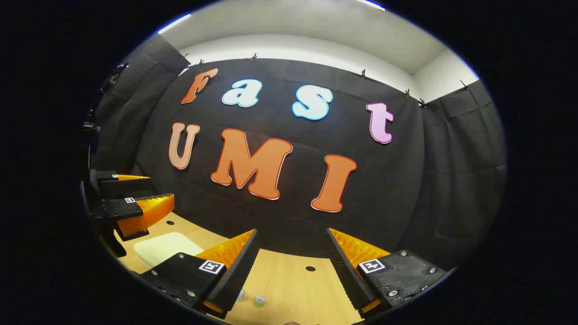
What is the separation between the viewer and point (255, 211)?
2.074 ft

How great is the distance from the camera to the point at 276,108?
600 millimetres

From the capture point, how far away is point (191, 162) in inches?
25.46

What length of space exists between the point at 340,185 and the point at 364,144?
235mm

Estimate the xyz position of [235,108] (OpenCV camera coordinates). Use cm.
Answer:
(-25.0, -37.1, 61.4)

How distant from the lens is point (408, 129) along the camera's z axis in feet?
1.871

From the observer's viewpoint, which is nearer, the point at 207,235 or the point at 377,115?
the point at 377,115

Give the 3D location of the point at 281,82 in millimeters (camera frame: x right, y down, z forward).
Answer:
(-30, -528, 598)

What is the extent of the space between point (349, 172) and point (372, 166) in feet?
0.398

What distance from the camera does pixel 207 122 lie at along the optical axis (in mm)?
627

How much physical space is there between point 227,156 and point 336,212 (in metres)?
0.552

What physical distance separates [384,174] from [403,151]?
187mm

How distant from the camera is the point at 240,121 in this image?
0.613 metres

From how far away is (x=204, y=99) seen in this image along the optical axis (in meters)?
0.627

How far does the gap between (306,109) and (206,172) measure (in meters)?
0.568

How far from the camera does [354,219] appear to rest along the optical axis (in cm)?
60.2

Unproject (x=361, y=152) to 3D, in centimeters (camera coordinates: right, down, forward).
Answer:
(32.5, -12.0, 58.6)

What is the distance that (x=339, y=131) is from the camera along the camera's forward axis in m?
0.587

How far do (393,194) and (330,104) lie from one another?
0.570 meters
